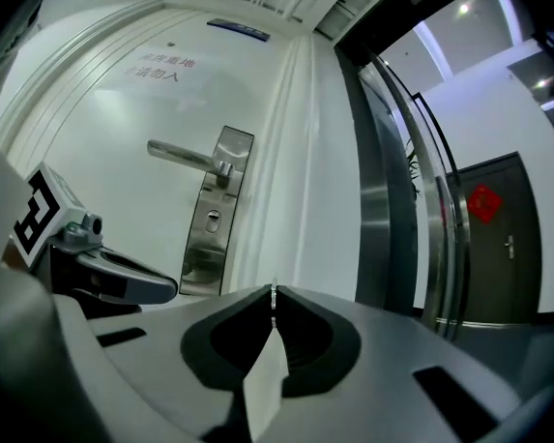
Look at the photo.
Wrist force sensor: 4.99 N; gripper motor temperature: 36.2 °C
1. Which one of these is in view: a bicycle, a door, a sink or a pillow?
Door
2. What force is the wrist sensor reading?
The wrist force sensor reads 4.99 N.
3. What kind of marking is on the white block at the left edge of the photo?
A blocky black and white pattern
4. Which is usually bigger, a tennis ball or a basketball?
A basketball is usually bigger than a tennis ball.
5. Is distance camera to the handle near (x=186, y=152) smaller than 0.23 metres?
yes
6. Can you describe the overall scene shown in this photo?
A wide-angle view from a gripper looks up at a white door with a metal lever handle and some red writing on it. To the right, past a glass door with a dark frame, there is a dark door with a red decoration on it. Parts of the gripper and a black and white marker fill the lower part of the view.
